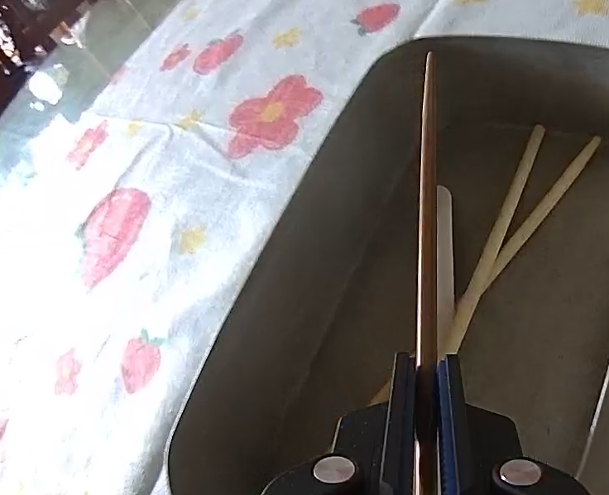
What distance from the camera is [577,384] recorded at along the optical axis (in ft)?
0.512

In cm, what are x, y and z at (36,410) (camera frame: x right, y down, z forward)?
(-18.3, 10.3, 29.3)

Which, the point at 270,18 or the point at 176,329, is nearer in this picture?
the point at 176,329

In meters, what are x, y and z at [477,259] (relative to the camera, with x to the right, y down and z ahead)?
(0.069, 0.005, 0.198)

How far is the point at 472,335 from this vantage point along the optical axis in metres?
0.184

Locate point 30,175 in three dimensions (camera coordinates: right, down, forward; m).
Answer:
(-0.298, -0.074, 0.485)

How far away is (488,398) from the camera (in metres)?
0.170

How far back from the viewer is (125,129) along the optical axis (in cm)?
41.2

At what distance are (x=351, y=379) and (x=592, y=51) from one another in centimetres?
16.0

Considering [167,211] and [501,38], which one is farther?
[167,211]

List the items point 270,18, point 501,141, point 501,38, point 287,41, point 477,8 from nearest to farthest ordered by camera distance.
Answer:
point 501,38 → point 501,141 → point 477,8 → point 287,41 → point 270,18

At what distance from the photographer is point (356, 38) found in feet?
1.055

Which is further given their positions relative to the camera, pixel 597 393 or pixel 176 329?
pixel 176 329

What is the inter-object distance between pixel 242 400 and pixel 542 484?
0.128m

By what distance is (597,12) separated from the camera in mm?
239

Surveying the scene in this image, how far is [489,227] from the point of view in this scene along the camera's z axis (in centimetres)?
20.2

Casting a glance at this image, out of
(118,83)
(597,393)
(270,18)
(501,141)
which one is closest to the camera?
(597,393)

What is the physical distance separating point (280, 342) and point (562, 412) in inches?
4.24

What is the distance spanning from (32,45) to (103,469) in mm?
1536

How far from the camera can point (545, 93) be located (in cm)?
19.1

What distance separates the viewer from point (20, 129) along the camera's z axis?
592mm

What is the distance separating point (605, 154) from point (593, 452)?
12.6 centimetres

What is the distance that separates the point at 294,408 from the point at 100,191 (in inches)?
10.17
